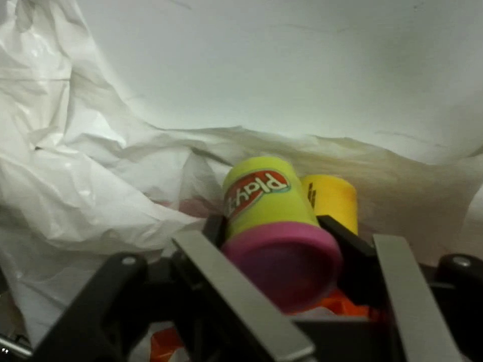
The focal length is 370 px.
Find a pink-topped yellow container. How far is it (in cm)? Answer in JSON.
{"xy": [284, 252], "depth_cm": 13.1}
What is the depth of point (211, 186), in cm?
22.9
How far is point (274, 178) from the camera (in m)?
0.158
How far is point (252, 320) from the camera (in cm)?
8.2
